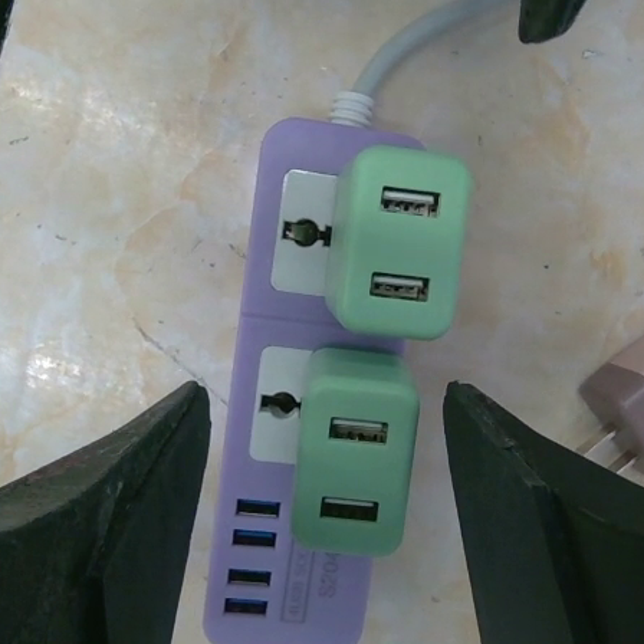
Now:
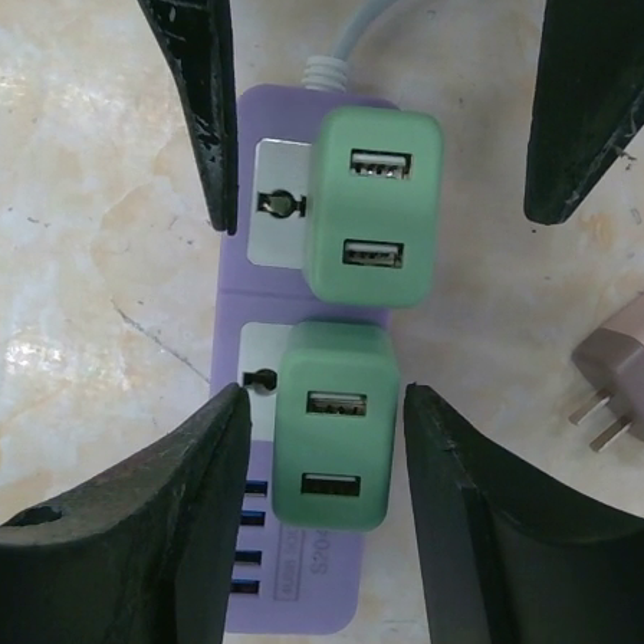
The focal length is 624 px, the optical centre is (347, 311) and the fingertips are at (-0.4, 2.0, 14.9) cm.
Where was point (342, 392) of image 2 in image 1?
[363, 419]
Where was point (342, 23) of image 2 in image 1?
[370, 61]
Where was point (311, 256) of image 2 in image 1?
[337, 286]
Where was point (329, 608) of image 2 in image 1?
[335, 631]
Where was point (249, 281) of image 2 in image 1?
[271, 305]
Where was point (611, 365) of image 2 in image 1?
[618, 400]
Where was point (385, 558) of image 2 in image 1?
[390, 584]
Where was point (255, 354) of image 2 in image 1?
[273, 377]
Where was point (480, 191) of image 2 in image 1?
[497, 227]
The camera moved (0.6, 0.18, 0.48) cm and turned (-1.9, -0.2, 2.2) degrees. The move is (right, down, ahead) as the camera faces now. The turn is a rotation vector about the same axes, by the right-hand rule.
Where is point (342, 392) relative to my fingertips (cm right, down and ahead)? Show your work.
In image 1: (363, 419)
Lens distortion: small
Corrected for the turn = (363, 419) rotated by (1.9, 0.2, -2.2) degrees = (369, 397)
Shift in x = 369 − 342 = 27 px
Pixels from centre = 369 − 347 = 22 px
Depth = (focal length × move right − pixels from centre × move ahead) ÷ shift = (624 × 0.6 − 22 × 0.48) ÷ 27 = (374.4 − 10.56) ÷ 27 = 363.84 ÷ 27 = 13.5 cm
Right of the camera = (x − centre x) × depth ÷ focal length = (342 − 347) × 13.5 ÷ 624 = -0.1 cm
Down from the camera = (y − centre y) × depth ÷ focal length = (392 − 311) × 13.5 ÷ 624 = 1.8 cm
From the fingertips = (right, down, depth) − fingertips = (-0.1, 1.8, 13.5) − (-0.4, 2.0, 14.9) = (0.3, -0.2, -1.4) cm
Between the fingers? maybe
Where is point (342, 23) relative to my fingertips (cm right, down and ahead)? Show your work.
In image 1: (370, 61)
Lens distortion: small
Corrected for the turn = (370, 61) rotated by (1.9, 0.2, -2.2) degrees = (362, 36)
Shift in x = 362 − 342 = 20 px
Pixels from centre = 362 − 347 = 15 px
Depth = (focal length × move right − pixels from centre × move ahead) ÷ shift = (624 × 0.6 − 15 × 0.48) ÷ 20 = (374.4 − 7.2) ÷ 20 = 367.2 ÷ 20 = 18.4 cm
Right of the camera = (x − centre x) × depth ÷ focal length = (342 − 347) × 18.4 ÷ 624 = -0.1 cm
Down from the camera = (y − centre y) × depth ÷ focal length = (23 − 311) × 18.4 ÷ 624 = -8.5 cm
From the fingertips = (right, down, depth) − fingertips = (-0.1, -8.5, 18.4) − (-0.4, 2.0, 14.9) = (0.3, -10.5, 3.5) cm
Between the fingers? no
